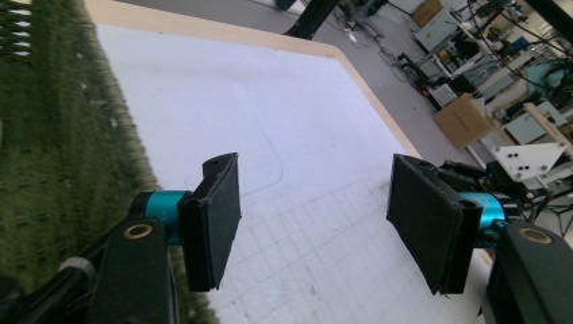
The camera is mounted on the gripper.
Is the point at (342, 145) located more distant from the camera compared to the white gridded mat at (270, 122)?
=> Yes.
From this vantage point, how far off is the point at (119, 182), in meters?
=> ~0.132 meters.
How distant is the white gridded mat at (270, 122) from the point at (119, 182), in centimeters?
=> ~26.3 centimeters.
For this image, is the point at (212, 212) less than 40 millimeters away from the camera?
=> No.
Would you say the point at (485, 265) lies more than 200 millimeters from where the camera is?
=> Yes.
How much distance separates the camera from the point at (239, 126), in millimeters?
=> ~344 millimeters.
